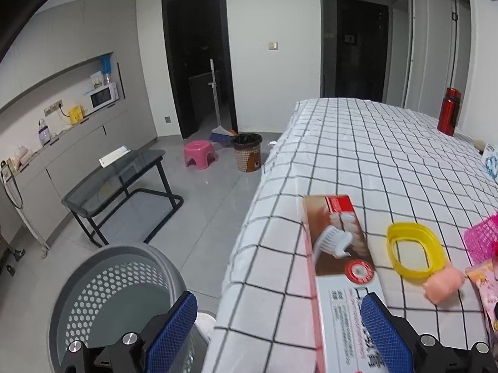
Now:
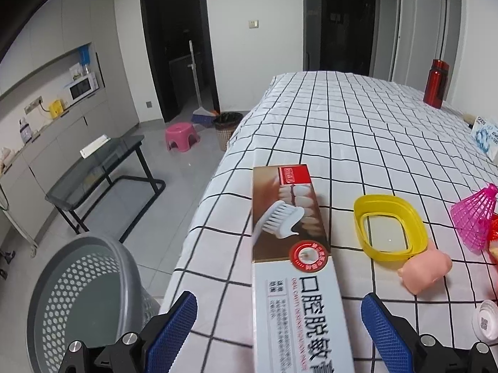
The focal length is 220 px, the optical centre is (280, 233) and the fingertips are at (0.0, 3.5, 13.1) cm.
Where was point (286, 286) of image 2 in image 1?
[345, 295]
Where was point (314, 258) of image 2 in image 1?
[364, 274]
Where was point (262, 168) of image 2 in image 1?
[310, 197]
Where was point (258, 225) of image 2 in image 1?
[317, 246]
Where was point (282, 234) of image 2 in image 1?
[337, 254]
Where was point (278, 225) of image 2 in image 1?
[333, 247]
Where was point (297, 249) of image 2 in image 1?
[351, 266]
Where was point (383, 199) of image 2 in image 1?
[408, 226]
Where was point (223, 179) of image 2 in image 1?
[269, 203]
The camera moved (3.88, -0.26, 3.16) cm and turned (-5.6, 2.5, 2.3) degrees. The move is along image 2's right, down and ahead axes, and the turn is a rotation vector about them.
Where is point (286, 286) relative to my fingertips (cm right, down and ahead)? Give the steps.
Match in image 1: (345, 295)
Lens distortion: too large to triangulate
Estimated depth ~ 12.6 cm
Right of the camera = (x - centre x) * depth / focal length = (286 - 280) * 12.6 / 220 = 0.3 cm
Down from the camera = (y - centre y) * depth / focal length = (286 - 233) * 12.6 / 220 = 3.0 cm
Offset = (right, down, depth) - fingertips = (0.3, 3.0, 12.6) - (0.0, 3.5, 13.1) = (0.3, -0.5, -0.5) cm
If I closed now, would that point be between the fingertips? yes
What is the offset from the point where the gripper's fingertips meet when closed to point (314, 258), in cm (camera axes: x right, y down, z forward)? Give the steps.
Match in image 1: (364, 274)
Lens distortion: too large to triangulate
Estimated depth ~ 13.7 cm
Right of the camera = (x - centre x) * depth / focal length = (314 - 280) * 13.7 / 220 = 2.1 cm
Down from the camera = (y - centre y) * depth / focal length = (258 - 233) * 13.7 / 220 = 1.6 cm
Offset = (right, down, depth) - fingertips = (2.1, 1.6, 13.7) - (0.0, 3.5, 13.1) = (2.1, -1.9, 0.6) cm
If I closed now, would that point be between the fingertips? maybe
